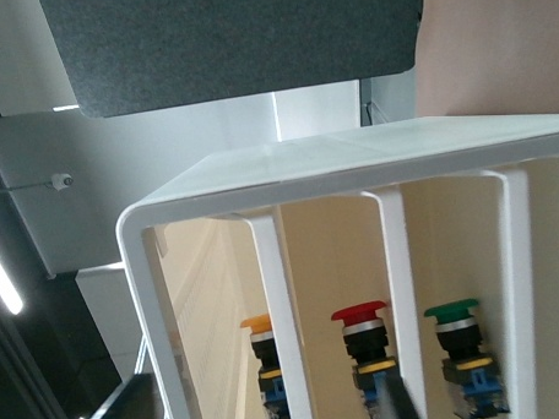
Question: Range to point [553, 64]?
Answer: Roughly 34.7 cm

Question: What depth would a depth sensor at the camera report for point [386, 184]?
Answer: Roughly 23.5 cm

Question: Length of the straight line joining point [553, 64] and point [427, 56]?
Answer: Roughly 27.6 cm

Question: camera distance: point [285, 330] less than point [427, 56]? True or false?
Answer: True

